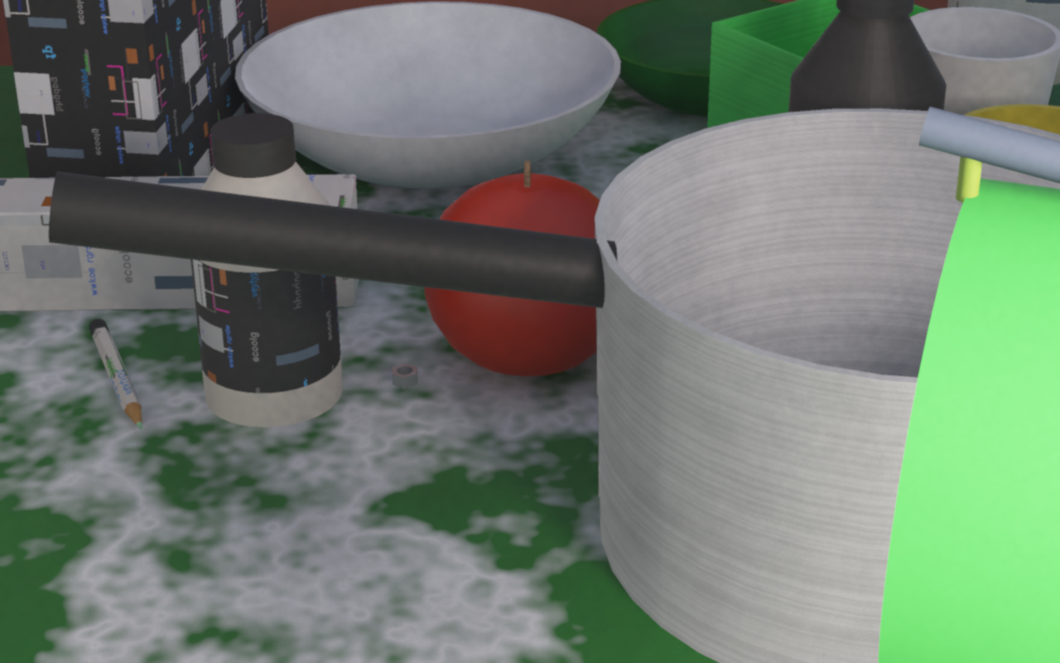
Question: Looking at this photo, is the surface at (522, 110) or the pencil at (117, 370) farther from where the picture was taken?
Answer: The surface at (522, 110)

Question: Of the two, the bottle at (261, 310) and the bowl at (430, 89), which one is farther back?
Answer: The bowl

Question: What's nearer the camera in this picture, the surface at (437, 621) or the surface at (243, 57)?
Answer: The surface at (437, 621)

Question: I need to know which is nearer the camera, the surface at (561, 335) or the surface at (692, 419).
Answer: The surface at (692, 419)

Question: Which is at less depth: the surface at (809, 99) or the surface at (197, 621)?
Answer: The surface at (197, 621)

